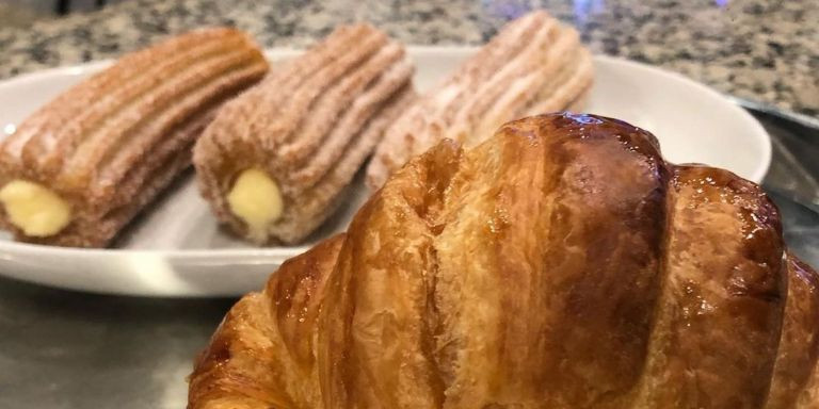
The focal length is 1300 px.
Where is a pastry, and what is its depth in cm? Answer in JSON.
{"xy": [493, 92], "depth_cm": 44.2}
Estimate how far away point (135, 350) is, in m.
0.352
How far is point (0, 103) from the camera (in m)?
0.478
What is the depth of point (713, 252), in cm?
25.3
